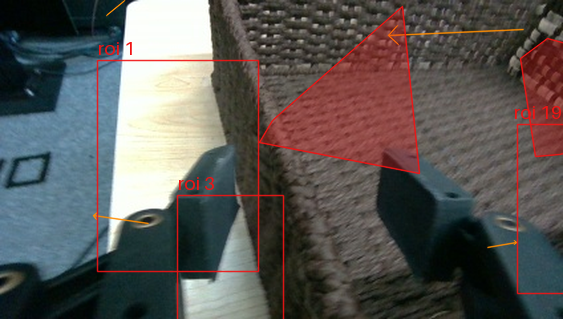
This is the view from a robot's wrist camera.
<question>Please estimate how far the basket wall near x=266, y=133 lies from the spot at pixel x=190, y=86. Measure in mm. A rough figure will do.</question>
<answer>about 202 millimeters</answer>
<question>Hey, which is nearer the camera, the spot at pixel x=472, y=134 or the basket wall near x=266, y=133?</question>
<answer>the basket wall near x=266, y=133</answer>
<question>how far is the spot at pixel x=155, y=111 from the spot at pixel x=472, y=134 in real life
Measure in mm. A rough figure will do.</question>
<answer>about 303 millimeters</answer>
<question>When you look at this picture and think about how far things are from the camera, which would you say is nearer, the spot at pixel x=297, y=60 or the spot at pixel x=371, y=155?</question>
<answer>the spot at pixel x=371, y=155</answer>
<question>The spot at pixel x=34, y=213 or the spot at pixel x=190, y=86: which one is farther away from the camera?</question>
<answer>the spot at pixel x=34, y=213</answer>
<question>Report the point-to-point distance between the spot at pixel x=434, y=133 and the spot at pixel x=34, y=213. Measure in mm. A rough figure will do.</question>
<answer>about 1019 millimeters</answer>
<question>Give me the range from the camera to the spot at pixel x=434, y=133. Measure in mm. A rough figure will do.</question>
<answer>about 278 millimeters</answer>
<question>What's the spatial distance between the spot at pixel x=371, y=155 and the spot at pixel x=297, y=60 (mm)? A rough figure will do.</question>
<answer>about 126 millimeters</answer>
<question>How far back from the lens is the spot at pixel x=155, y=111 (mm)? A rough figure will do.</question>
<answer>about 259 millimeters</answer>
